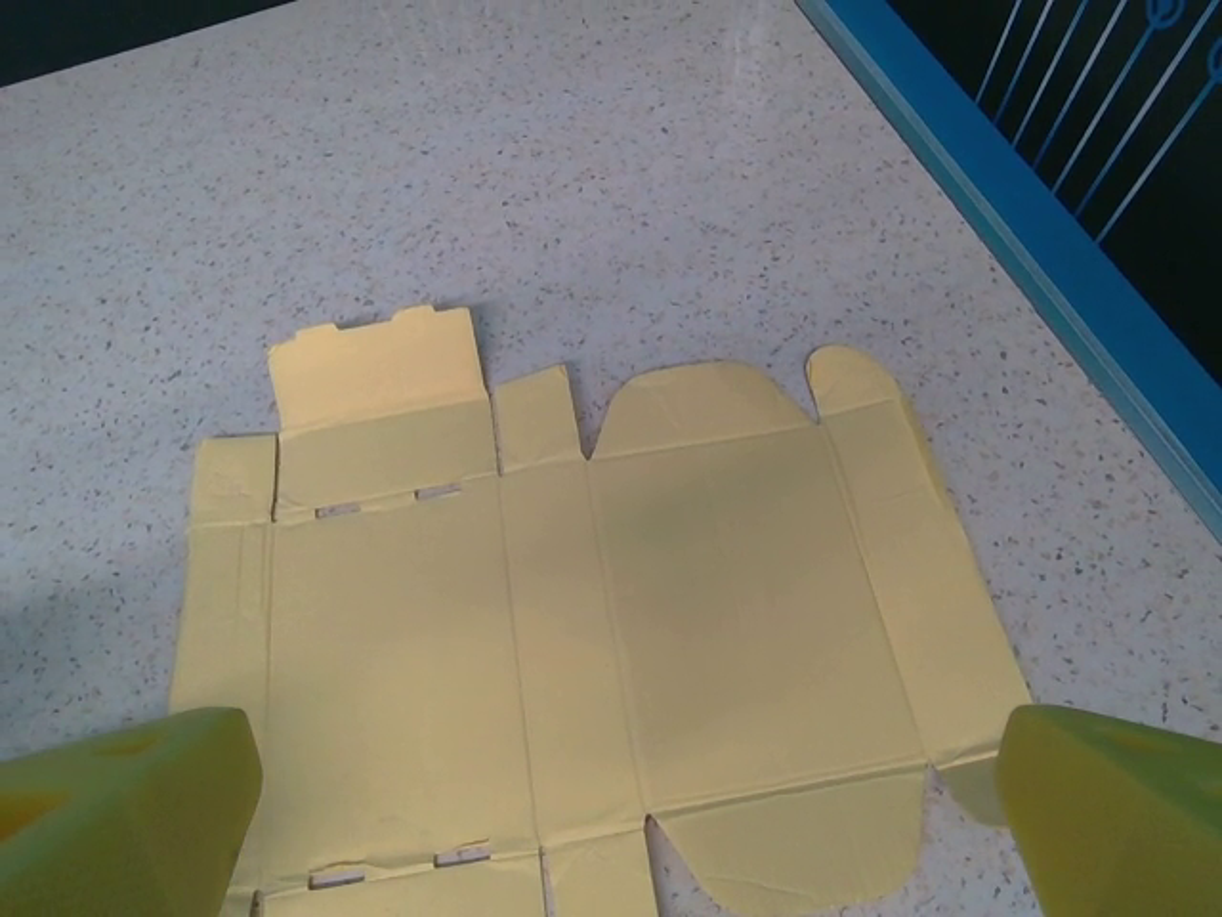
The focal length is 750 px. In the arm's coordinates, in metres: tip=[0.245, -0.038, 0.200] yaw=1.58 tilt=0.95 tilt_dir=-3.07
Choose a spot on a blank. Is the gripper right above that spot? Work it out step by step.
Blank: at (571, 631)
Going straight down, the gripper lands at: (669, 819)
Gap right in the image ≈ -0.036 m
Gap up in the image ≈ 0.067 m
Image right, in the arm's axes = (cos(yaw), sin(yaw)) = (cos(1.58), sin(1.58)) = (-0.009, 1.000)
Image up, in the arm's axes = (-sin(yaw), cos(yaw)) = (-1.000, -0.009)
Move = gap right · image right + gap up · image up = -0.036 · (-0.009, 1.000) + 0.067 · (-1.000, -0.009) = (-0.067, -0.037) m
New position = tip + move = (0.245, -0.038) + (-0.067, -0.037) = (0.178, -0.075) m
Distance to move = √((-0.067)² + (-0.037)²) = 0.077 m
Lined up (within 0.02 m)? 0.077 ≥ 0.02, so no
